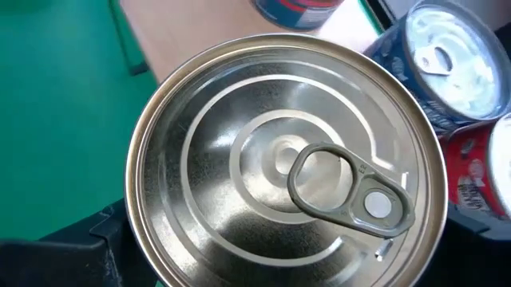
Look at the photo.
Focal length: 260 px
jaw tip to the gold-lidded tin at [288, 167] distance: 0.029 meters.
